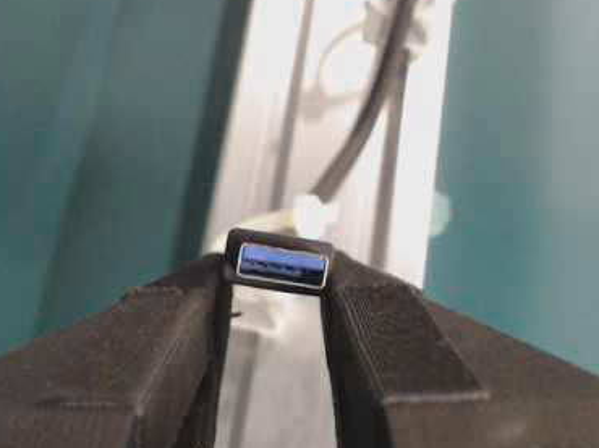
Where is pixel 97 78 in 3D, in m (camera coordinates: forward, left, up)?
(0.316, 0.062, 0.045)

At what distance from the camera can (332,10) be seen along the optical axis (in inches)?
12.24

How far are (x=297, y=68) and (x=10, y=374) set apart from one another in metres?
0.22

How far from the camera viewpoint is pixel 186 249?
0.30 metres

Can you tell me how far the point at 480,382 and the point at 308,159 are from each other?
0.20 meters

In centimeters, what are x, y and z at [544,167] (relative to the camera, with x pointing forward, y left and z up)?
(32.0, -7.6, 1.8)

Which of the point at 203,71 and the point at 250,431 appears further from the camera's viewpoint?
the point at 203,71

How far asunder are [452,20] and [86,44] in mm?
119

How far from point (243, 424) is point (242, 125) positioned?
3.32 inches

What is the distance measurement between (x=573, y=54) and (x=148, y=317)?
25.8 cm

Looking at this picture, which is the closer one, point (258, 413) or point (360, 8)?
point (258, 413)

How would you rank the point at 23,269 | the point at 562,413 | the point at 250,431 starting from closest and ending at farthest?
the point at 562,413 < the point at 250,431 < the point at 23,269

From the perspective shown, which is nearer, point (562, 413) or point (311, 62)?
point (562, 413)

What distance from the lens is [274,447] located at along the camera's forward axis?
10.10 inches

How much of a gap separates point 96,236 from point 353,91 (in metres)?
0.09

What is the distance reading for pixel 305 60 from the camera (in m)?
0.30

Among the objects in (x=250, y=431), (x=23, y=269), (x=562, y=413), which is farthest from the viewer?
(x=23, y=269)

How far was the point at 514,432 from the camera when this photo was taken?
0.08 m

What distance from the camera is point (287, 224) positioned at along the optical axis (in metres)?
0.27

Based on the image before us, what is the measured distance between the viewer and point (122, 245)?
29.5cm

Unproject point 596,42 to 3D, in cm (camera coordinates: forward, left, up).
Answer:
(34.0, -9.8, 6.0)

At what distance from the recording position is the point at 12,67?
1.033 ft

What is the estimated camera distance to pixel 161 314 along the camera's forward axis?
0.11 meters
